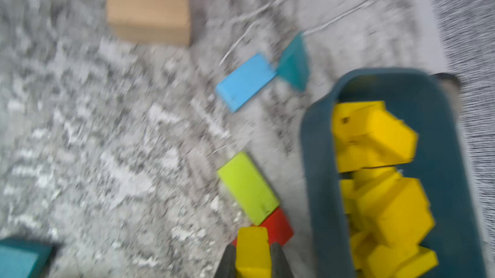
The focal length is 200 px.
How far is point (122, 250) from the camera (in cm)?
16.3
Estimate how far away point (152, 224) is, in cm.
17.2
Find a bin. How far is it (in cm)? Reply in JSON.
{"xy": [322, 185], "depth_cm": 18.0}
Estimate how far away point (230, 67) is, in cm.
21.1
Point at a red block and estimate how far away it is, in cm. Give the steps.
Location: (280, 226)
Opposite edges: (269, 215), (284, 243)
Size in pixels = sqrt((284 - 269)^2 + (243 - 215)^2) = 32 px
Actual size ≈ 3.0 cm
Depth = focal length * actual size / size in pixels = 200 * 3.0 / 32 = 18.8 cm
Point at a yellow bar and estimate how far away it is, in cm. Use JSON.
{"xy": [252, 274], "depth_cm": 7.2}
